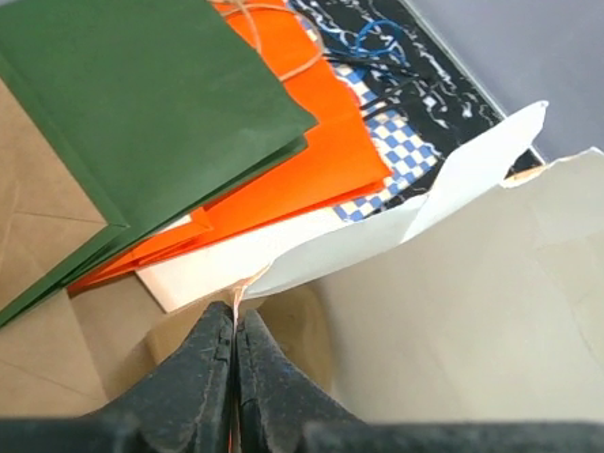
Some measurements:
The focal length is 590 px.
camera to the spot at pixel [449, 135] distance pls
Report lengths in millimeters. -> Somewhere near 626 millimeters.
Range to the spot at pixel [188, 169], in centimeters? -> It's 39.1 centimeters away.
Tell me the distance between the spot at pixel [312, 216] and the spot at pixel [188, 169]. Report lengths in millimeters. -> Close to 104 millimeters.
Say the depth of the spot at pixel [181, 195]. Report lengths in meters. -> Somewhere near 0.382 meters.
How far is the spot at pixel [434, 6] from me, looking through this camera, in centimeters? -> About 72.8 centimeters from the camera.
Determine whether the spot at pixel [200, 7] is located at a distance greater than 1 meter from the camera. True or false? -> False
